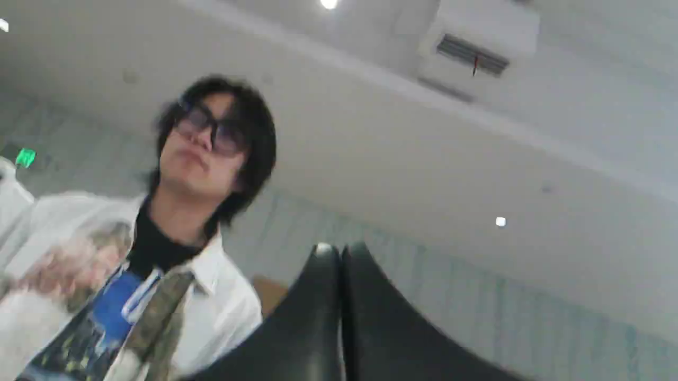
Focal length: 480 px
Question: Find the depth of the spot at x=457, y=69. Report lengths in metres.
Answer: 1.29m

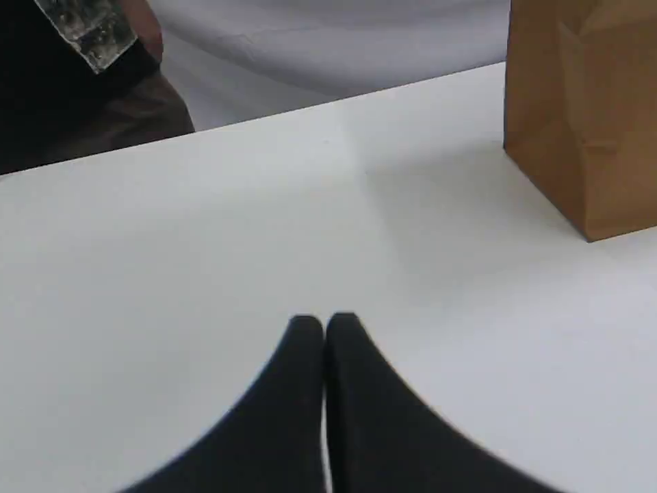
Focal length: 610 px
Question: Find the depth of the spot at x=123, y=276. Report lengths in metres.
Answer: 0.46m

